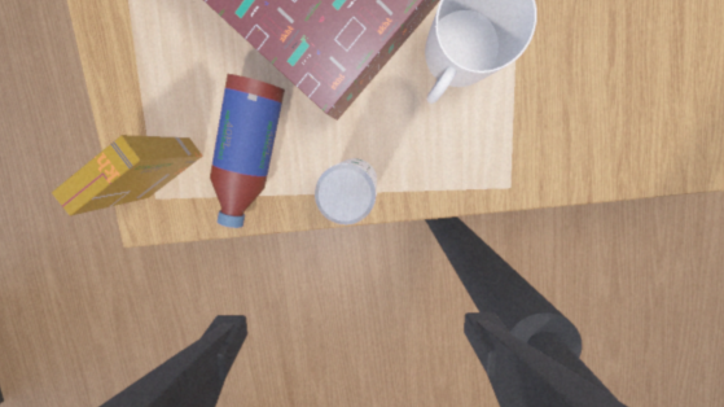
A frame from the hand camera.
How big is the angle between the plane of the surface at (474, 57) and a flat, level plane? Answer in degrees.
0
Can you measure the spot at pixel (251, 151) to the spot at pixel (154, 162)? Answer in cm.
9
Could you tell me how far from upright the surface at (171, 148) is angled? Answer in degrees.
0
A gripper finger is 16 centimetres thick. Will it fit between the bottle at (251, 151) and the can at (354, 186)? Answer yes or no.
no
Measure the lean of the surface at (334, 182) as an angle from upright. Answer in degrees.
90
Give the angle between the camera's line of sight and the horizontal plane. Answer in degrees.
81
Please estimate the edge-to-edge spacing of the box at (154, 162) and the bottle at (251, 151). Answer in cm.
3
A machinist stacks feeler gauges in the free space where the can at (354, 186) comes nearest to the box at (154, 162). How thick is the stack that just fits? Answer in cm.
16
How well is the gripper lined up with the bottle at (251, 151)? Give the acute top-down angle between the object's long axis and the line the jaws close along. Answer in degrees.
75
